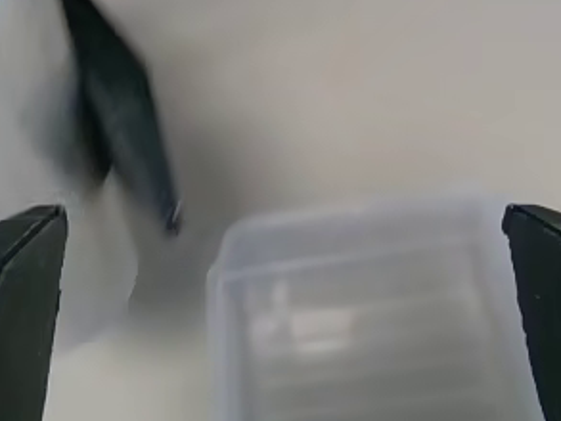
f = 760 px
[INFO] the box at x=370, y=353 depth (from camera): 266 millimeters
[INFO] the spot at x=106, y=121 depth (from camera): 172 millimeters
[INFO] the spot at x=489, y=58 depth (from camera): 372 millimeters
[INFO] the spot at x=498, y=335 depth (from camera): 263 millimeters
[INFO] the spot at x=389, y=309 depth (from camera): 278 millimeters
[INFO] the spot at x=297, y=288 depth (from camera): 290 millimeters
